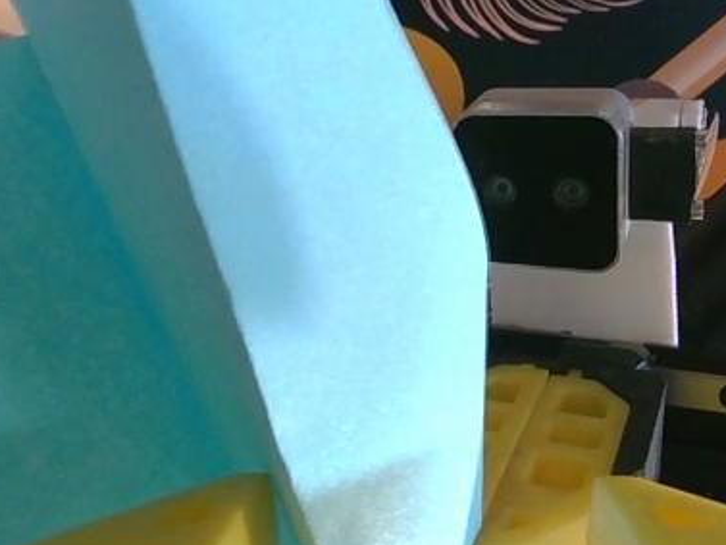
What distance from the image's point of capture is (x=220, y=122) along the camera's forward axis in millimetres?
75

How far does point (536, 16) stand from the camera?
73.2cm

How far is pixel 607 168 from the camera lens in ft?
0.580

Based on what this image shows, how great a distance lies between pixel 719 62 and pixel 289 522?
720mm

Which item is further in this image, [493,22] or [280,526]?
[493,22]

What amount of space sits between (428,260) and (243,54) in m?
0.034

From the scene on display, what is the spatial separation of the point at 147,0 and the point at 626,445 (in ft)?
0.406

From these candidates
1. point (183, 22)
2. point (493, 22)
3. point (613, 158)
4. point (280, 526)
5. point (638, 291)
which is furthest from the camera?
point (493, 22)

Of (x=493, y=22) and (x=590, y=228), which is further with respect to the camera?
(x=493, y=22)

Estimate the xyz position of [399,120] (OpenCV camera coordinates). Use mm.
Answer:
(4, -17, 83)

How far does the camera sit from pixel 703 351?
197 millimetres

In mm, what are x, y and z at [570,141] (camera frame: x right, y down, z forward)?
(50, -31, 177)

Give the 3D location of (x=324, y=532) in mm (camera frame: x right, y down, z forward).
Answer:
(-5, 32, 96)

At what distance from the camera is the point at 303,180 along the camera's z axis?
0.080m

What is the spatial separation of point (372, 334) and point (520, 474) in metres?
0.069

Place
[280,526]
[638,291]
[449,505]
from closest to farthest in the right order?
1. [280,526]
2. [449,505]
3. [638,291]

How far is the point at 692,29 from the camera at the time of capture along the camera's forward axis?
689 millimetres

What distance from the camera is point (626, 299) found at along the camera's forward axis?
198mm

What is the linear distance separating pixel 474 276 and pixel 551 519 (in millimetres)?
56

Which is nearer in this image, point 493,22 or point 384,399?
point 384,399

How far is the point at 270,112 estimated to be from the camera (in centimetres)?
7.6

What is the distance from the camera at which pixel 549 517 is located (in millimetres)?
133

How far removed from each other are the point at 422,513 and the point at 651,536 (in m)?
0.040
